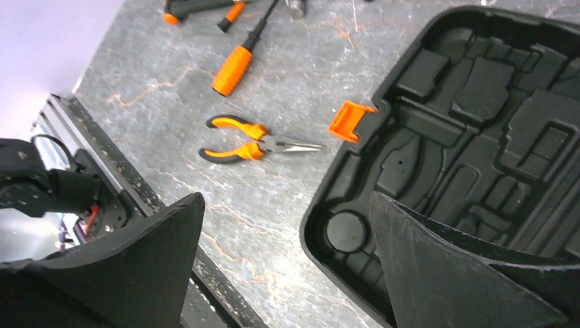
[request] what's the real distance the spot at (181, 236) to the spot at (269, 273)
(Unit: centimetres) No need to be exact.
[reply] ~21 cm.
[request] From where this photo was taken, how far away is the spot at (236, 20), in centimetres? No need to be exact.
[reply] ~41 cm.
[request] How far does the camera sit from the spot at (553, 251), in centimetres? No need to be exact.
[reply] ~19 cm.
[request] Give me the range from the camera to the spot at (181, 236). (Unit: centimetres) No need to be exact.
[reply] ~12 cm.
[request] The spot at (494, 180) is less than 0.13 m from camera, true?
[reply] No.
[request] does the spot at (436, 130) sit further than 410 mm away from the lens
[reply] No.
